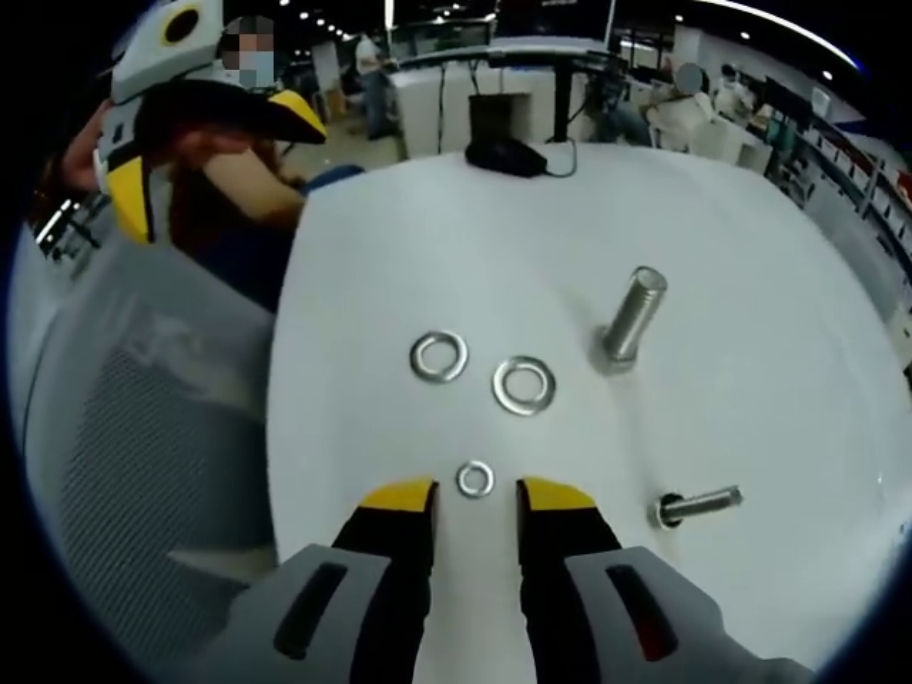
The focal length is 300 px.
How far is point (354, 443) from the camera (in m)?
0.16
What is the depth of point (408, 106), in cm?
146.8
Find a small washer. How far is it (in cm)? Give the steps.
Location: (448, 374)
Edges: (409, 356), (468, 356)
Span in the image = 468 - 409 = 59 px
True span ~ 3.6 cm
Distance from the camera = focal length * true span / span in the image = 300 * 3.6 / 59 = 18.3 cm
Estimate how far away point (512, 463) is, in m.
0.14
